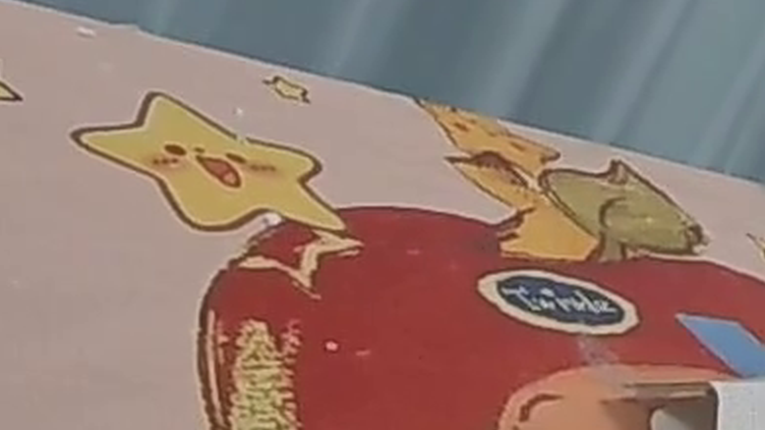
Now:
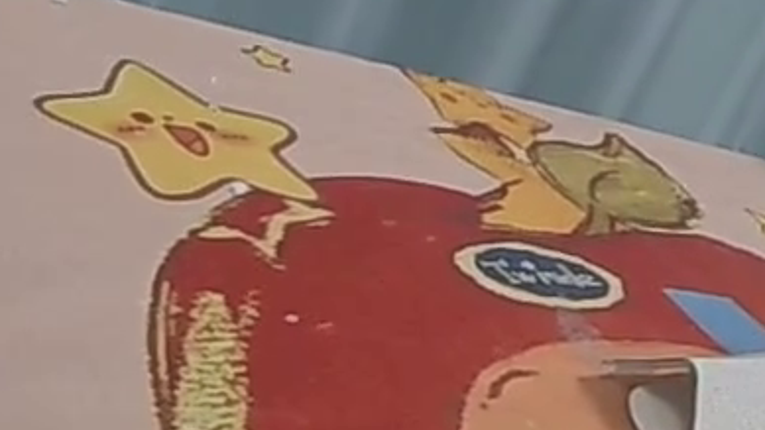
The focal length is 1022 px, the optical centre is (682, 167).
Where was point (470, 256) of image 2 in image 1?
[493, 283]
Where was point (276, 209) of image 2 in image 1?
[308, 239]
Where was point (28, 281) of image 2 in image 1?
[82, 312]
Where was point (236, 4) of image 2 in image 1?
[238, 29]
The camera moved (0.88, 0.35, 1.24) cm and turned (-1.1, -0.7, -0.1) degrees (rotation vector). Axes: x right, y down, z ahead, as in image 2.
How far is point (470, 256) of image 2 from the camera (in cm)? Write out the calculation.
Match in image 1: (493, 283)
Lens distortion: small
With the camera's turn undone = (493, 283) rotated by (1.1, 0.7, 0.1) degrees = (506, 263)
Shift in x = 506 - 470 = 36 px
Pixels from centre = 506 - 682 = -176 px
Depth = (focal length * move right - pixels from centre * move ahead) / shift = (1022 * 0.88 - (-176) * 1.24) / 36 = (899.36 - (-218.24)) / 36 = 1117.6 / 36 = 31.0 cm
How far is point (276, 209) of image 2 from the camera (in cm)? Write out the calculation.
Match in image 1: (308, 239)
Lens distortion: too large to triangulate
Depth: about 27.2 cm
